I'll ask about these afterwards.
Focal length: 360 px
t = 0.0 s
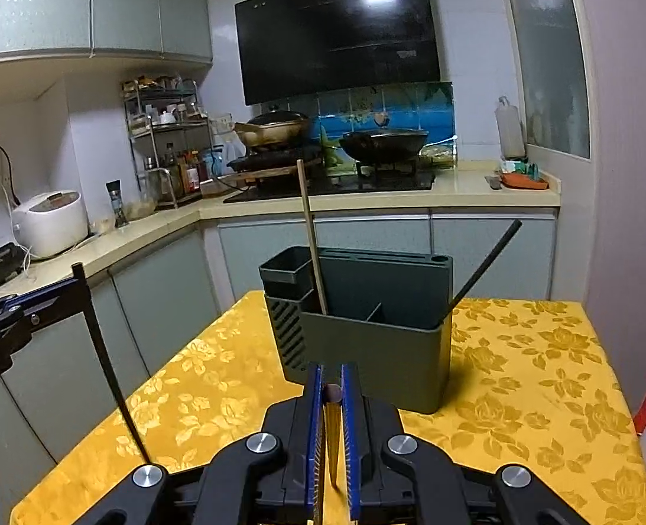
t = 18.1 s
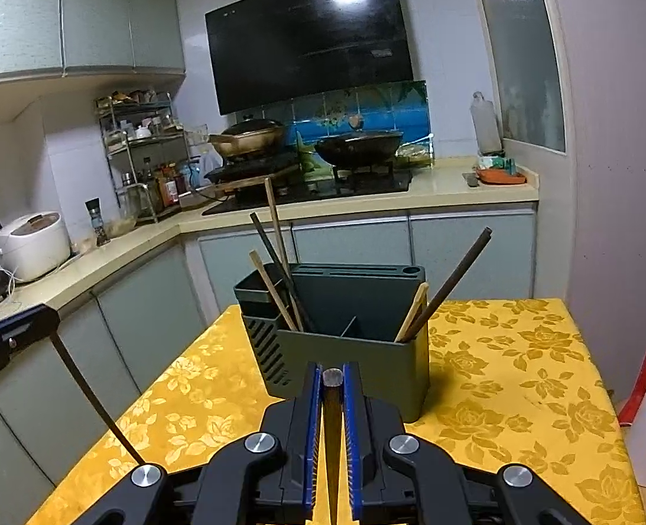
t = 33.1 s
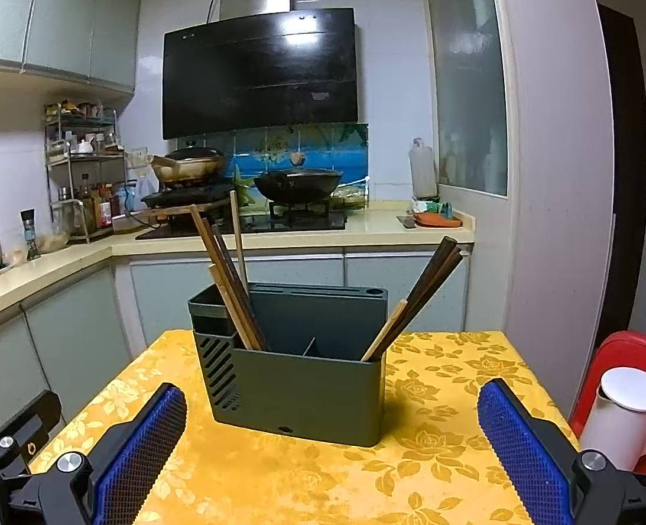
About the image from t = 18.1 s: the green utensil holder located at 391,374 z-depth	14.2 inches
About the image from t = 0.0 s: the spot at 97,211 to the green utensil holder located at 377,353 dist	51.6 inches
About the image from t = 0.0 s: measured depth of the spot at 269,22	52.3 inches
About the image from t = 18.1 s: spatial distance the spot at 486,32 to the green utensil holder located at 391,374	58.6 inches
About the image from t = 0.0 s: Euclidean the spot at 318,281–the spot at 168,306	34.8 inches
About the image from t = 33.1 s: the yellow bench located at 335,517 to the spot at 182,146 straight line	65.4 inches
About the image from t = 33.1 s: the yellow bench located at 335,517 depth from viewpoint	10.7 inches
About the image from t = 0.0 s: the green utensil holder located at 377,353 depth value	14.7 inches
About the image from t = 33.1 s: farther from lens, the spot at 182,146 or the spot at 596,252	the spot at 182,146
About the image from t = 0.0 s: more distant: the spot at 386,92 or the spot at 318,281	the spot at 386,92
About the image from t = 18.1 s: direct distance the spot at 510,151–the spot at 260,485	56.0 inches
